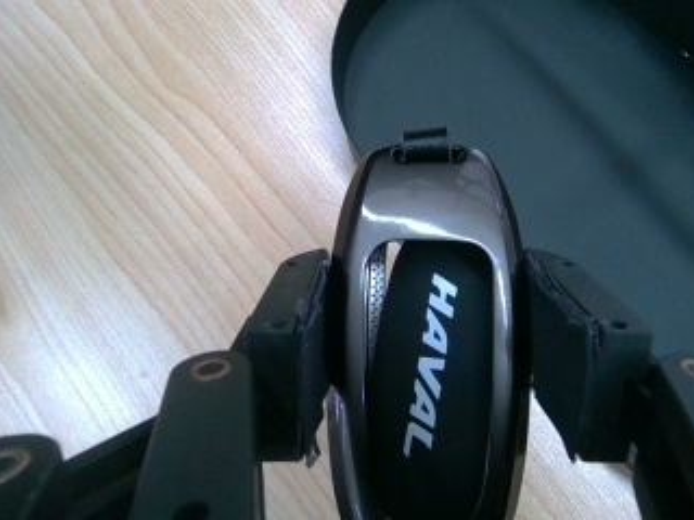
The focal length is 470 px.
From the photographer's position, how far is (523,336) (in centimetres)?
8.7

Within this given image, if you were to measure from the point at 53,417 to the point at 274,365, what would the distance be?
19.2 centimetres

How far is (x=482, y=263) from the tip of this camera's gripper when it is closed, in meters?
0.025

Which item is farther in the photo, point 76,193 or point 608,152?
point 76,193

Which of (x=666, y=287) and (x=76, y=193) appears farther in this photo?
(x=76, y=193)

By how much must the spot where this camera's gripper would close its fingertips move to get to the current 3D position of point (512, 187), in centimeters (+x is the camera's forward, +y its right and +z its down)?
(9.4, 5.6, -3.9)

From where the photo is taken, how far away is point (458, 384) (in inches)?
3.30

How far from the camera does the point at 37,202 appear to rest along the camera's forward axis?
0.235 metres

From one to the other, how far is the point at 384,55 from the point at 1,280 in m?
0.208

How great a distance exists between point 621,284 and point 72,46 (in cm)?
28.6

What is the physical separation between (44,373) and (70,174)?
0.093m

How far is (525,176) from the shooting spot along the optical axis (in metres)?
0.206

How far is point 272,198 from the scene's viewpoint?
0.220 m

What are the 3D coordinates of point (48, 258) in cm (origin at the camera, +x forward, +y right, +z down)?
(22.9, -13.7, -0.1)

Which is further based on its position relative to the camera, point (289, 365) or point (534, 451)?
point (534, 451)

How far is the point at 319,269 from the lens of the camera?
3.70 inches

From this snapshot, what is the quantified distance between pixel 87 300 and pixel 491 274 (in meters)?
0.198

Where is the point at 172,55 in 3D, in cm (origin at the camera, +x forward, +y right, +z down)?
(24.0, -8.6, -10.2)

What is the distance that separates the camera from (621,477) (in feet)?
0.592

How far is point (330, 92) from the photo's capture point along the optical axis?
22.6cm

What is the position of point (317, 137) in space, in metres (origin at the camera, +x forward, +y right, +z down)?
(0.222, -0.013, -0.057)

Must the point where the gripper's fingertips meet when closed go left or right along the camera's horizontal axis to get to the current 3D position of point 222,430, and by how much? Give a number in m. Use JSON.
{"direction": "left", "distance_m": 0.033}

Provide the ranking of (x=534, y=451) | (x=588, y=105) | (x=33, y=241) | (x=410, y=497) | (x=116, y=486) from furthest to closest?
(x=33, y=241) > (x=588, y=105) > (x=534, y=451) > (x=410, y=497) > (x=116, y=486)

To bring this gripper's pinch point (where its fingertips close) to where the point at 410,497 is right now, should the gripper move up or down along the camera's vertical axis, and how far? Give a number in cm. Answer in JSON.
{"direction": "down", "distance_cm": 3.7}

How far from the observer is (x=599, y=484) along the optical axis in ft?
0.595

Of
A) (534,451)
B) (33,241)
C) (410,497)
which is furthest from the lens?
(33,241)
